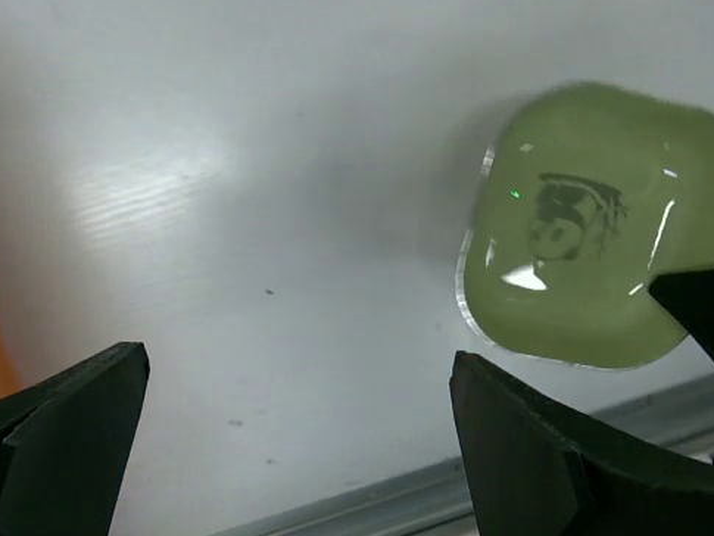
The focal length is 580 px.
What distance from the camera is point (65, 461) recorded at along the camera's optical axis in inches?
3.89

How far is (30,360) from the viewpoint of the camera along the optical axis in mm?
380

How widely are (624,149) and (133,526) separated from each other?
418 millimetres

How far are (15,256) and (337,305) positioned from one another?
220mm

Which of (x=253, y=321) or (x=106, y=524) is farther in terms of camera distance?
(x=253, y=321)

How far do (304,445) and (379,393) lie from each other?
69mm

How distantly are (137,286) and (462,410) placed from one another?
0.307m

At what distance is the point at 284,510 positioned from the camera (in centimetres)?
43.8

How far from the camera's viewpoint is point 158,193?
0.378 metres

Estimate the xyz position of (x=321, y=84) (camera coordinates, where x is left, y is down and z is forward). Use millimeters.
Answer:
(24, -121, 386)

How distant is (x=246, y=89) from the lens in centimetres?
37.7

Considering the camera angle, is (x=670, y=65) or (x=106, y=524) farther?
(x=670, y=65)

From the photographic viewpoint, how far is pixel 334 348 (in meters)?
0.420

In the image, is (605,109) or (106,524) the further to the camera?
(605,109)

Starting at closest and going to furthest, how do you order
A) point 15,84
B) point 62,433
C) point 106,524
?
1. point 62,433
2. point 106,524
3. point 15,84

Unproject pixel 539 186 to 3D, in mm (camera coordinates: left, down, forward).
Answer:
(-102, -46, 334)

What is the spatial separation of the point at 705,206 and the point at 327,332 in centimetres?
24.1

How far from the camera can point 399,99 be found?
1.303ft

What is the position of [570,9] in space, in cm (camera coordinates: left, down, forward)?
(-14.4, -17.5, 40.8)

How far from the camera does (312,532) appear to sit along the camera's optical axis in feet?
1.468

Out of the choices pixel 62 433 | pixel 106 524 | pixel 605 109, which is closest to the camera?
pixel 62 433

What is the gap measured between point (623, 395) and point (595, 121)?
0.820 feet

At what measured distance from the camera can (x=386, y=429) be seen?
0.440 m
